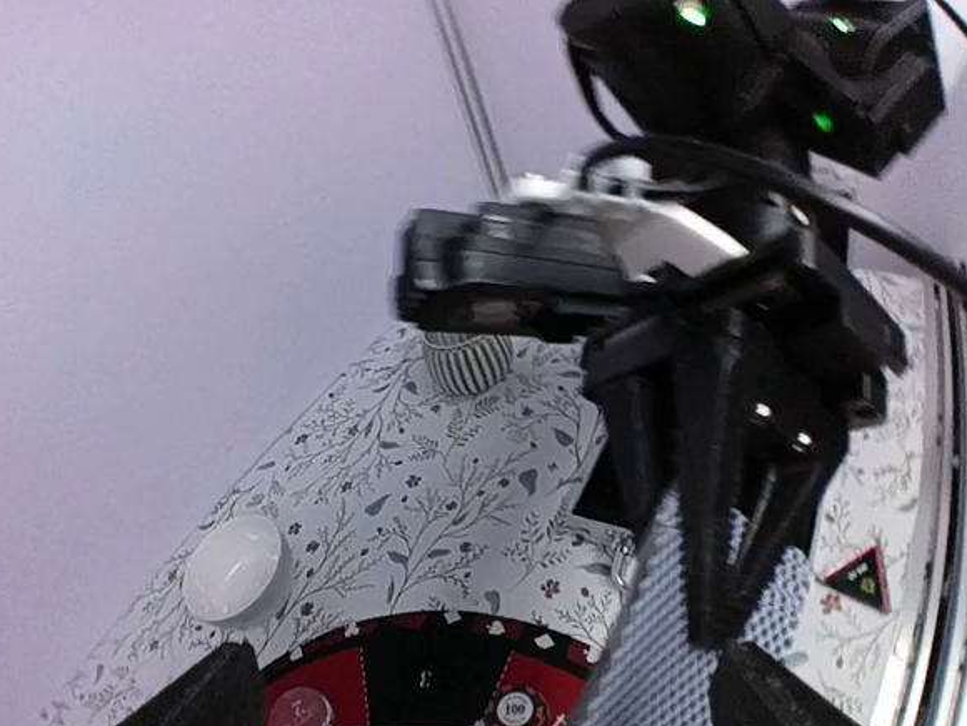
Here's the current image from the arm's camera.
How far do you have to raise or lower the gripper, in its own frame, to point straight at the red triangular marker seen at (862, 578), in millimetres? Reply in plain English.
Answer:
For the arm to point straight at the red triangular marker seen at (862, 578), its up/down shift in gripper coordinates is 197 millimetres down.
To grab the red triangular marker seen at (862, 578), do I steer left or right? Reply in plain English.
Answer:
Relative to my fingers, the red triangular marker seen at (862, 578) is on my right.
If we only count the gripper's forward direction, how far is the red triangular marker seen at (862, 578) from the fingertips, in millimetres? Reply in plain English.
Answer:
The remaining forward travel before the fingers are even with the red triangular marker seen at (862, 578) is 200 millimetres.
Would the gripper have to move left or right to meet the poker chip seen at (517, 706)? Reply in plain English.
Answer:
For alignment with the poker chip seen at (517, 706), the direction of travel is right.
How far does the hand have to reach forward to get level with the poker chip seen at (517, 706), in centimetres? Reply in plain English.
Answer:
Looking down the gripper's axis, the fingertips are behind the poker chip seen at (517, 706) by 16.8 centimetres.
